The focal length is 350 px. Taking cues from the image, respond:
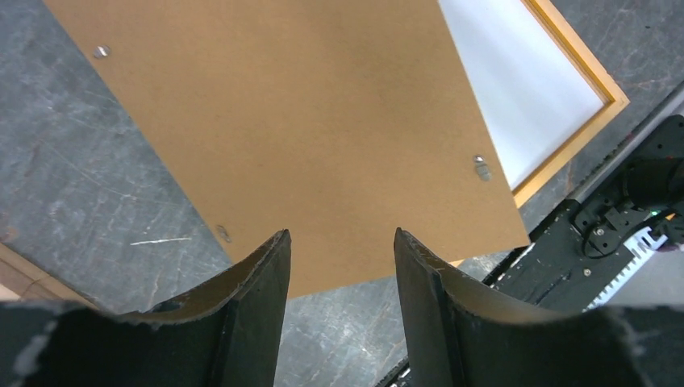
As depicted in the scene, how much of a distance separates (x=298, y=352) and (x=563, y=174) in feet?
1.327

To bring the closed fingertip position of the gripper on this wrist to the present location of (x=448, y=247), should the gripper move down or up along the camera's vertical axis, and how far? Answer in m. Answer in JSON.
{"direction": "down", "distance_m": 0.028}

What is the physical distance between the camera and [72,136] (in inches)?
15.78

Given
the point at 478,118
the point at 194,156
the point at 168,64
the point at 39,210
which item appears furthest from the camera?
the point at 39,210

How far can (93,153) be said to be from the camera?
0.403 m

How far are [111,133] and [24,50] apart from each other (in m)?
0.131

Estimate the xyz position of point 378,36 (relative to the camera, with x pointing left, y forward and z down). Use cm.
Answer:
(-2.2, 25.3, -11.5)

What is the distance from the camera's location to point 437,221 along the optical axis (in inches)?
11.98

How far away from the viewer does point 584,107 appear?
44.0cm

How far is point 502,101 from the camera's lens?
0.435m

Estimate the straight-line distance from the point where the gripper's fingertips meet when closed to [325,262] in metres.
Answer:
0.224

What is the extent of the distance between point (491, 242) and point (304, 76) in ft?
0.684

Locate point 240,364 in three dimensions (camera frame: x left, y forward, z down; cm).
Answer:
(2.3, 7.6, 3.7)

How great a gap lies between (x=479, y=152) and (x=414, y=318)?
19.4 cm

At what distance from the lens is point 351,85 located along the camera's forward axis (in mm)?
276

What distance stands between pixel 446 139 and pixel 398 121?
0.133 feet

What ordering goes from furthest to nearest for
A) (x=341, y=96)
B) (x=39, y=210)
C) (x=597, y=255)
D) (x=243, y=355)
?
(x=597, y=255)
(x=39, y=210)
(x=341, y=96)
(x=243, y=355)

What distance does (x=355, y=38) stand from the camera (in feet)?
0.849

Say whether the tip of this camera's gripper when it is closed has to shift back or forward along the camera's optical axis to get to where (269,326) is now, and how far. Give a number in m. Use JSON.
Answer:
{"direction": "back", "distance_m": 0.044}

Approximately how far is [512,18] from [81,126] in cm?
53.5

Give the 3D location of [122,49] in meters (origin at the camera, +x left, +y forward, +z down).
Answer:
(0.205, 0.314, -0.132)

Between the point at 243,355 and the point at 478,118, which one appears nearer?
the point at 243,355

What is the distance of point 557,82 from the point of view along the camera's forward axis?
1.436 feet

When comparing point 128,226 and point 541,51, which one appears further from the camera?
point 541,51

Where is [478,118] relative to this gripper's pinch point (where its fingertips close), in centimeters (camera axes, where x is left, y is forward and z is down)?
(-9.9, 10.9, -7.5)

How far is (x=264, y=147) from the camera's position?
0.326 m

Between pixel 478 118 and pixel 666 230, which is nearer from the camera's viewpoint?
pixel 478 118
